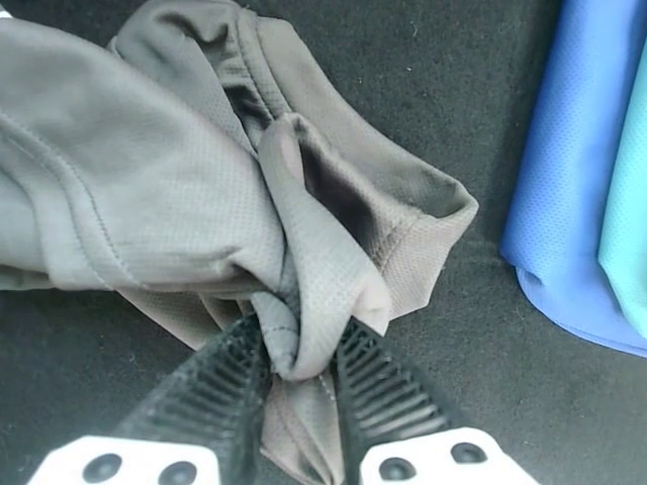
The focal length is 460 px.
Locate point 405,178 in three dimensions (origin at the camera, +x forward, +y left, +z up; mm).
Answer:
(164, -31, 20)

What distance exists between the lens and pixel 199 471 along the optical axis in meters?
0.07

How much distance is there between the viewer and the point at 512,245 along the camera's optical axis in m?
0.18

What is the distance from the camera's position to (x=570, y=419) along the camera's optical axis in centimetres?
20.6

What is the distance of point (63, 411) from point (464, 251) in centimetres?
19.2

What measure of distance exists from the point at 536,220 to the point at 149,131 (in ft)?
0.46

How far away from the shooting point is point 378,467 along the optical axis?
0.08m

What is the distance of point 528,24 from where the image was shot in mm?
183

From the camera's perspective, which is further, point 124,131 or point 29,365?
point 29,365

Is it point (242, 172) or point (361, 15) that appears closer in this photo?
point (242, 172)

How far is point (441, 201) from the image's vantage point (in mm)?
162

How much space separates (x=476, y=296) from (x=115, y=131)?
0.15 meters

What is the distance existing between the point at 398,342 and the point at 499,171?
8.4 cm

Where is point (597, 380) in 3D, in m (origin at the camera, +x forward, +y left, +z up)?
(0.204, -0.124, -0.064)

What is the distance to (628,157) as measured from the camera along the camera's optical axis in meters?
0.17

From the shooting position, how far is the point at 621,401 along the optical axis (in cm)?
20.5

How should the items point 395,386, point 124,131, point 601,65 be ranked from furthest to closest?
1. point 601,65
2. point 124,131
3. point 395,386
